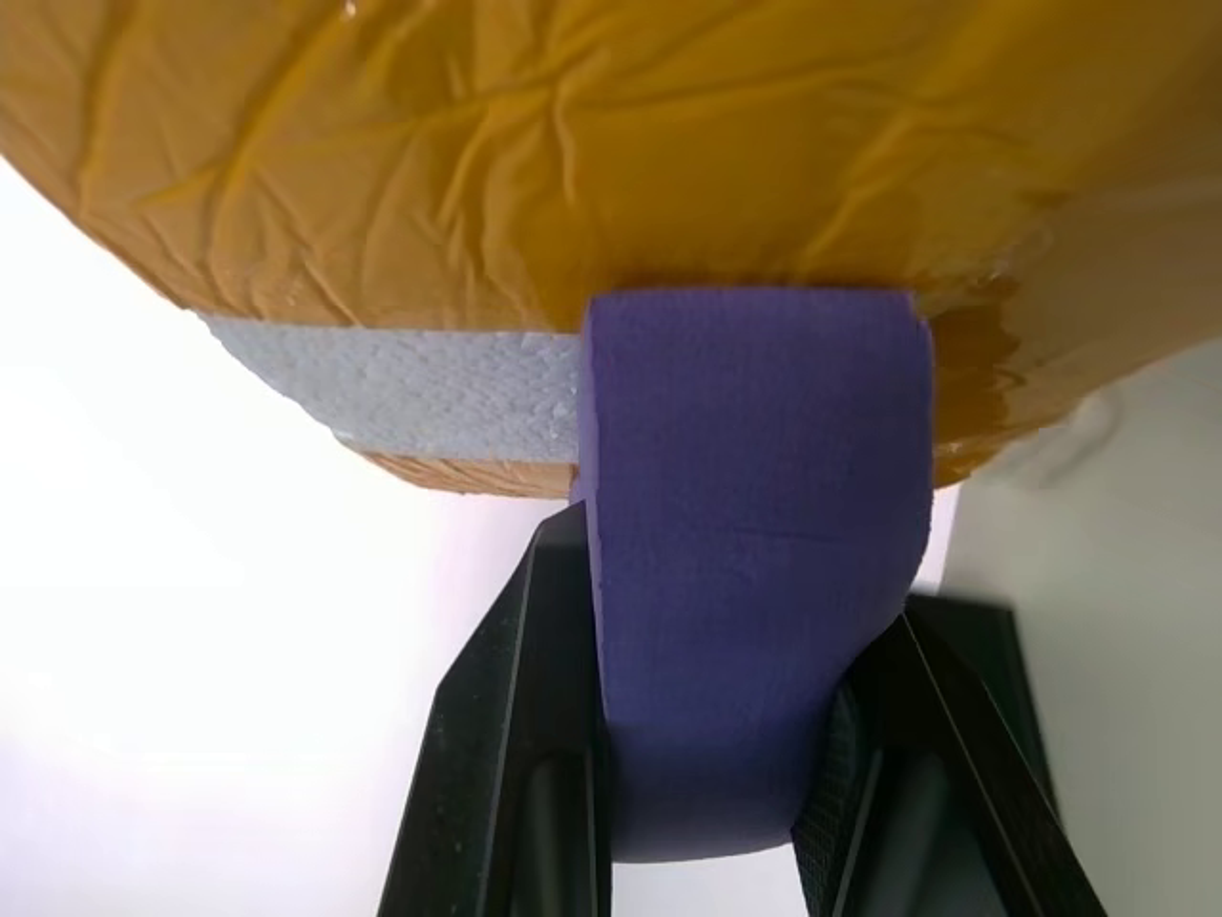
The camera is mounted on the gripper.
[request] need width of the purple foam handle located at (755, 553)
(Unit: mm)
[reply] 27
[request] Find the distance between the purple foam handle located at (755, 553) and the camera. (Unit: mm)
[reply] 58
